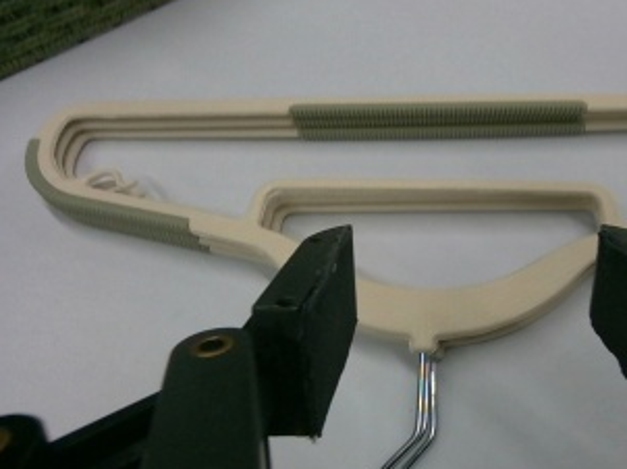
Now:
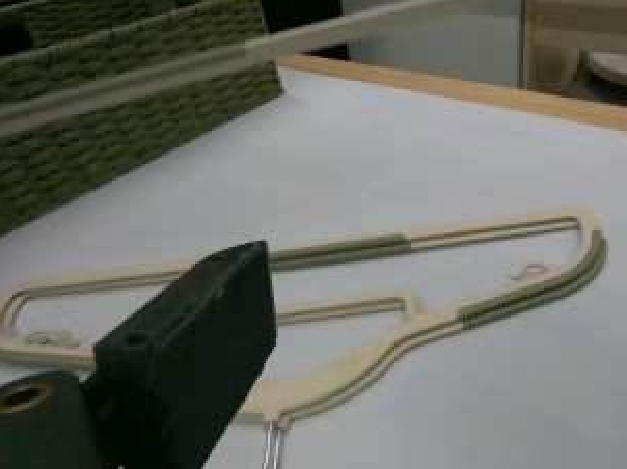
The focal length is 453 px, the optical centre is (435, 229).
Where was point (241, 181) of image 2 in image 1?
[342, 10]
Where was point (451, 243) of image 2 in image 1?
out of view
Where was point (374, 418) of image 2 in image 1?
[569, 367]
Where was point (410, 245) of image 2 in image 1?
[589, 125]
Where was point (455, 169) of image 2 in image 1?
out of view
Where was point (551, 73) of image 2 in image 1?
out of view
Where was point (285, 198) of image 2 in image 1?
[403, 39]
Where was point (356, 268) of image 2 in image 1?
[513, 147]
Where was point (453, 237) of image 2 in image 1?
out of view
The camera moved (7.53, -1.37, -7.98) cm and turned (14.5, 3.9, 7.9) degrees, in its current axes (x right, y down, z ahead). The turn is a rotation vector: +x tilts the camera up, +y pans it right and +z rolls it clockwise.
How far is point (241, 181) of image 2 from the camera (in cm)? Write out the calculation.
Same point in image 1: (342, 10)
Lens distortion: small
Without the rotation = (342, 10) rotated by (-14.5, -3.9, -7.9) degrees = (298, 151)
Parallax in x = 298 - 241 = 57 px
Pixels from centre = 298 - 435 = -137 px
Depth = (focal length * move right - pixels from centre * move ahead) / parallax = (453 * 7.53 - (-137) * (-7.98)) / 57 = (3411.09 - 1093.26) / 57 = 2317.83 / 57 = 40.7 cm
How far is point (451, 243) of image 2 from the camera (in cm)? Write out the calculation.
Same point in image 1: out of view, so can't triangulate
Depth by eye: about 31.9 cm
